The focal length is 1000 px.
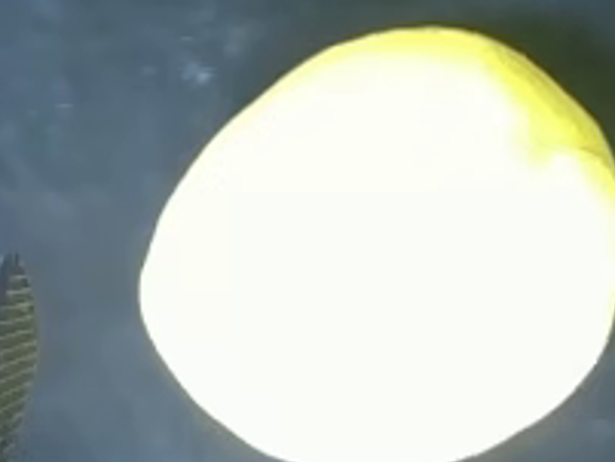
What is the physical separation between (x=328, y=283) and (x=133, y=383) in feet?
0.384

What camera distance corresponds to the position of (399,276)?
12.8cm

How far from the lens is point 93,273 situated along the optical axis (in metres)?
0.213

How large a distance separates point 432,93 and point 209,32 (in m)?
0.050

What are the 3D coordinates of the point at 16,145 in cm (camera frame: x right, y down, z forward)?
(-5.5, -1.6, 19.2)

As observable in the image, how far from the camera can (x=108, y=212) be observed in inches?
7.80

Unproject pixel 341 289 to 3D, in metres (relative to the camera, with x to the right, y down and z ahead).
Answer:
(0.005, 0.008, 0.131)

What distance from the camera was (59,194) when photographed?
0.650 feet

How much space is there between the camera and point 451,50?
0.136 meters

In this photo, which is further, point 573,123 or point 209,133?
point 209,133

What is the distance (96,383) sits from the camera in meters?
0.240

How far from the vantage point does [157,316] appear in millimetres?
149

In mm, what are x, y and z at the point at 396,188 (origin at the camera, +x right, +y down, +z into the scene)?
(11, -5, 124)

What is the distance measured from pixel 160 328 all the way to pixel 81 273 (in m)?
0.070

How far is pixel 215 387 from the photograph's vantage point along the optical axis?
0.148 m

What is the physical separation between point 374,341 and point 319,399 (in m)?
0.015

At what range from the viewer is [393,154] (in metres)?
0.125
